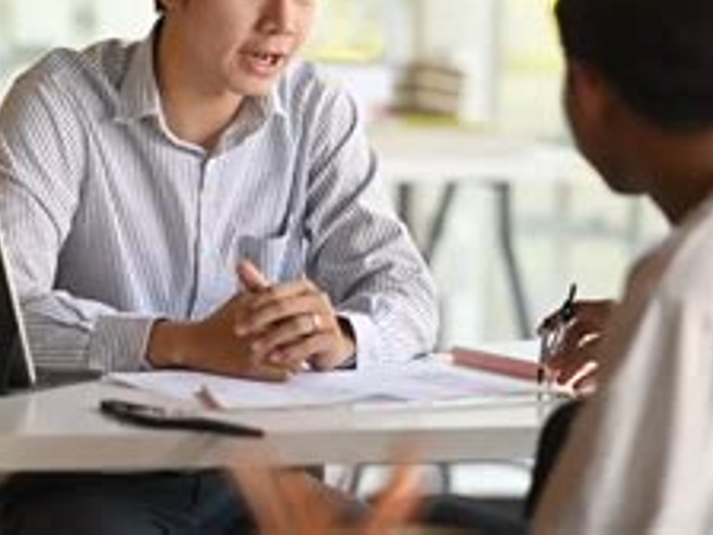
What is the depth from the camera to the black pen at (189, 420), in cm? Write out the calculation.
Edge pixels: (98, 407), (263, 436)
Physical span across the line of sight ≈ 17.3 cm
Span in the image = √((263 - 98)² + (436 - 407)²) = 168 px
Focal length ≈ 4220 px
Distance = focal length × physical span / span in the image = 4220 × 17.3 / 168 = 434.6 cm
